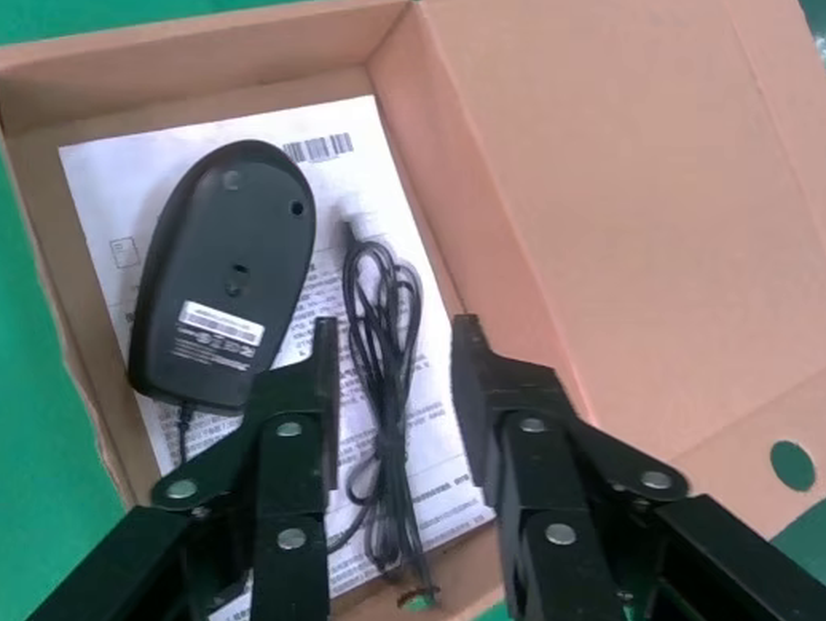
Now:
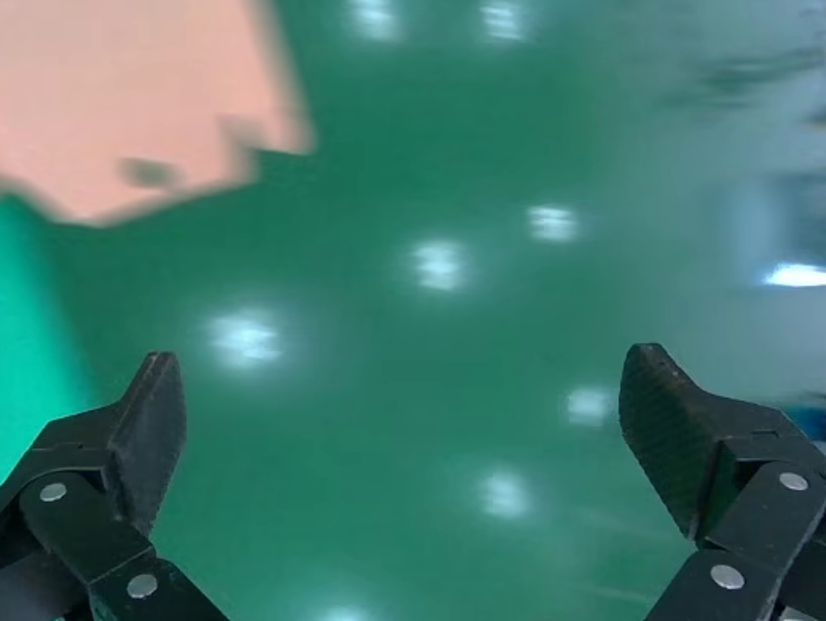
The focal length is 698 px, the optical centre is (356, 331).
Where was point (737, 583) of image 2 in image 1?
on the gripper
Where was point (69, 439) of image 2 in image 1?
on the gripper
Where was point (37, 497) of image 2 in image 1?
on the gripper
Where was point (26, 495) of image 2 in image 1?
on the gripper
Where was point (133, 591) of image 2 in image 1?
on the gripper
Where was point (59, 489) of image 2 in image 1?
on the gripper
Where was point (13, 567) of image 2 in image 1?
on the gripper
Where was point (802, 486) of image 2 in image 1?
on the gripper
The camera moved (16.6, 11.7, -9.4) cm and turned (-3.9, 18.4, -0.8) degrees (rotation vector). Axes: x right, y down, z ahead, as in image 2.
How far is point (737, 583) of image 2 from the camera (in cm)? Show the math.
Same point in image 1: it moves with the camera, so can't triangulate
Depth by eye ≈ 7.9 cm
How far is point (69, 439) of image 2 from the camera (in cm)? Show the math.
Same point in image 1: it moves with the camera, so can't triangulate
Depth by eye ≈ 11.5 cm
